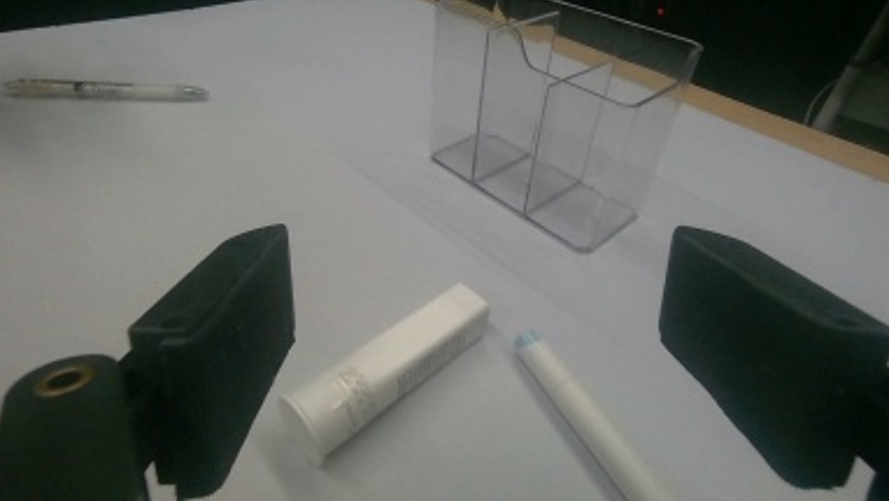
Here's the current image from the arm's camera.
how far is the organizer at [562, 110] from the white tube at [387, 367] in real life
(Unit: millimeters)
approx. 144 millimetres

Say which is more distant from the camera: the white tube or the organizer.
the organizer

